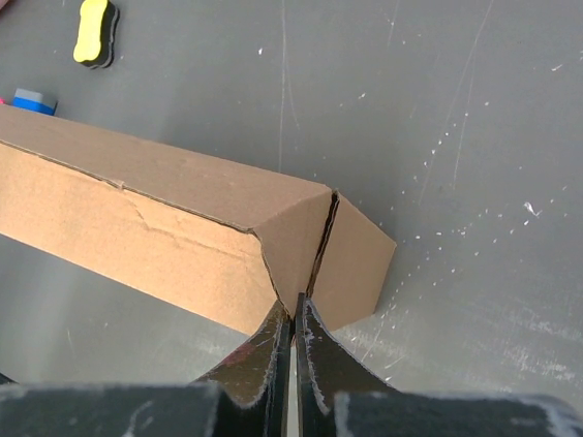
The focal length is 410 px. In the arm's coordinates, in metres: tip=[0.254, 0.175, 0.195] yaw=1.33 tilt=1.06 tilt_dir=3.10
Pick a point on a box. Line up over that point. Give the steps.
Box: pixel (223, 238)
Spot straight below the gripper: (351, 308)
Offset right in the image ≈ -0.027 m
Offset up in the image ≈ 0.026 m
Image right, in the arm's axes = (cos(yaw), sin(yaw)) = (cos(1.33), sin(1.33)) = (0.238, 0.971)
Image up, in the arm's axes = (-sin(yaw), cos(yaw)) = (-0.971, 0.238)
Move = offset right · image right + offset up · image up = -0.027 · (0.238, 0.971) + 0.026 · (-0.971, 0.238) = (-0.032, -0.020) m
Target = tip + move = (0.254, 0.175) + (-0.032, -0.020) = (0.222, 0.155) m
Distance to move = √((-0.032)² + (-0.020)²) = 0.038 m
Lined up already (within 0.02 m)? 0.038 ≥ 0.02, so no
